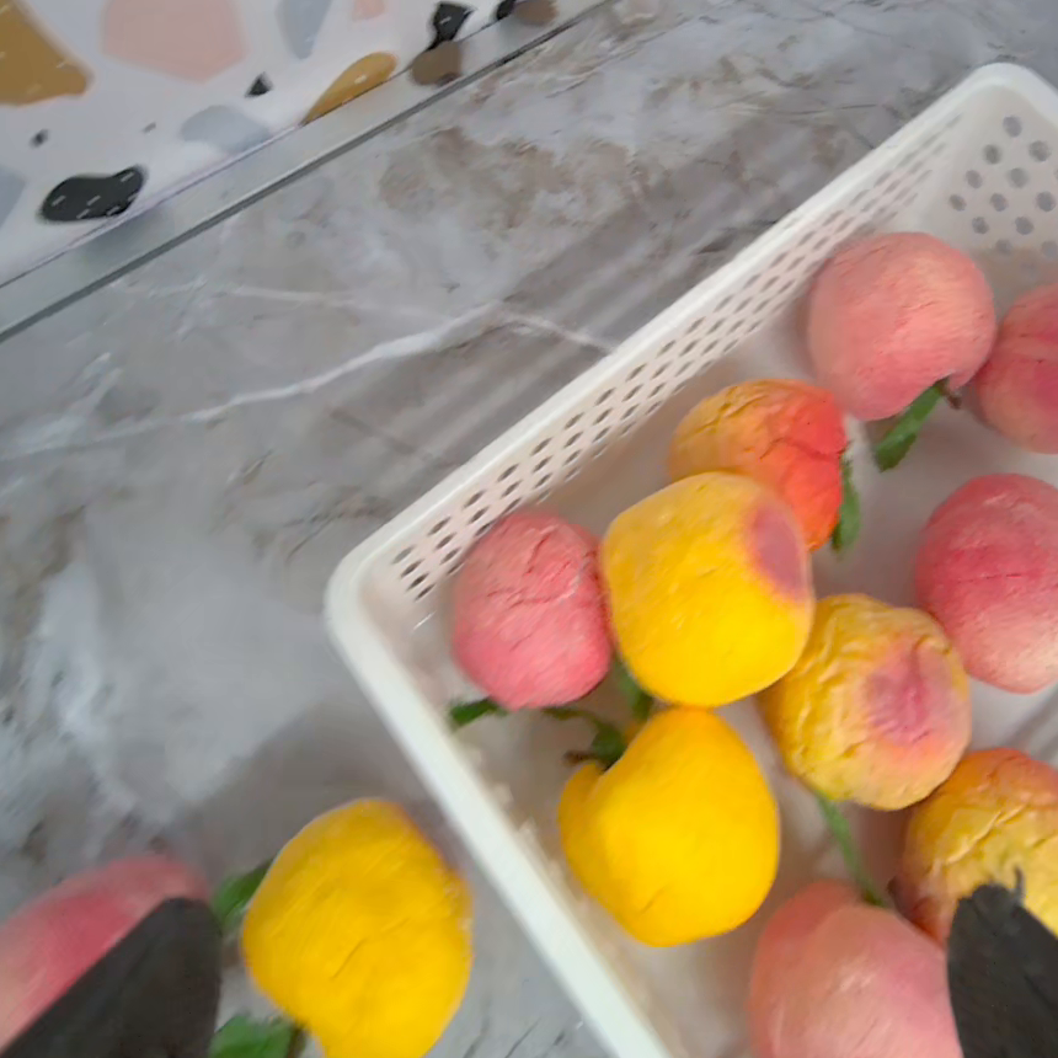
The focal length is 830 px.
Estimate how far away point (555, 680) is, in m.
0.28
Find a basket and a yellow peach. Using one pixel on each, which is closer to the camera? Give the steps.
Basket: at (1000, 95), depth ~ 33.6 cm
Yellow peach: at (357, 956), depth ~ 23.9 cm
Depths: 23.9 < 33.6
Closer: yellow peach
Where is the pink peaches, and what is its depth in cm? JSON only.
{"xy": [57, 942], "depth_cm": 23.2}
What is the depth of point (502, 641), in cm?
27.8
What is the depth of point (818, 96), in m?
0.43
